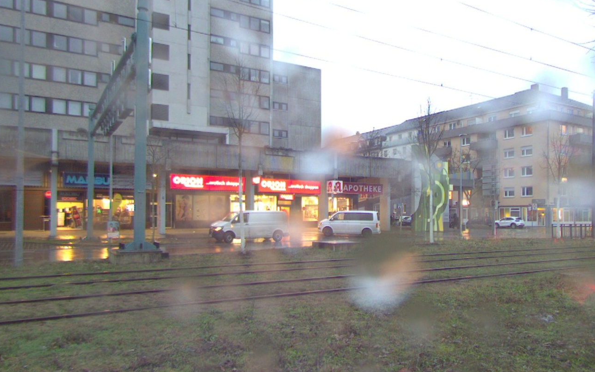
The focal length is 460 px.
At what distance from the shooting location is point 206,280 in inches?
350

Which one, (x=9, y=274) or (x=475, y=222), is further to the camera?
(x=475, y=222)

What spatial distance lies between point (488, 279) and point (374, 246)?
27.6ft

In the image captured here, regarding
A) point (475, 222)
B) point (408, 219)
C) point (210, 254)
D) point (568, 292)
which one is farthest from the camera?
point (475, 222)

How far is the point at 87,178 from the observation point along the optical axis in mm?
26559

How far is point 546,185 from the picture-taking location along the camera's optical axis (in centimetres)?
6138

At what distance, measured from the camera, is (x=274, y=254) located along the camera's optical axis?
46.9ft

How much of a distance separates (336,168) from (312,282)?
31.8 m

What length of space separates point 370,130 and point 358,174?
8102mm

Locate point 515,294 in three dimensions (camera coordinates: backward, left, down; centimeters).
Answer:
(-749, -363, 175)

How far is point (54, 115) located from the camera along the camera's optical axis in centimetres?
4116

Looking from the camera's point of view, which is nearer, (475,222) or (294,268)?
(294,268)

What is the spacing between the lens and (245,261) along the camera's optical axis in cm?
1214

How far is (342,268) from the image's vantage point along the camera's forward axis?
10.9 meters

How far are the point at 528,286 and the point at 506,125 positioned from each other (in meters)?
65.3

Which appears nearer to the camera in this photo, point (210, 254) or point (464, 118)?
point (210, 254)

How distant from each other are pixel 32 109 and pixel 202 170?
15.4 m

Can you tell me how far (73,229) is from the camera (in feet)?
108

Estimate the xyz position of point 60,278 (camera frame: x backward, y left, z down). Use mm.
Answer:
(-9198, 4752, 1785)

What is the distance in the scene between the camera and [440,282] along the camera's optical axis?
8776 mm

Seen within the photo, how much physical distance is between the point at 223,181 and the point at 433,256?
24945mm

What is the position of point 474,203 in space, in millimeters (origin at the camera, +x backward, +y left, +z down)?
(-71406, -27935, 2653)

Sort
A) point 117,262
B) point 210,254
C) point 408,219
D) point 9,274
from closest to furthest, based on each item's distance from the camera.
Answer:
point 9,274
point 117,262
point 210,254
point 408,219
